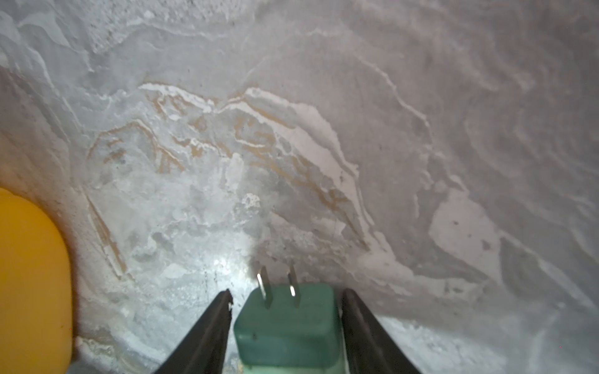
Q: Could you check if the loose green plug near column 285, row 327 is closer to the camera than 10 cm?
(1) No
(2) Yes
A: 2
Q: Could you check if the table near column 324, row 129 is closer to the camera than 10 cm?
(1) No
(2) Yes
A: 2
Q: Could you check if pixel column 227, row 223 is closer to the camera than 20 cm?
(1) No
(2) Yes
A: 2
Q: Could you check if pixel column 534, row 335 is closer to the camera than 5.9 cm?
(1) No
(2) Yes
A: 1
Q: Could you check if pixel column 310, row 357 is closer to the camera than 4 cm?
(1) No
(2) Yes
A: 1
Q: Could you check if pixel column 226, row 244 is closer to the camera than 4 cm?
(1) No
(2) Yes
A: 1
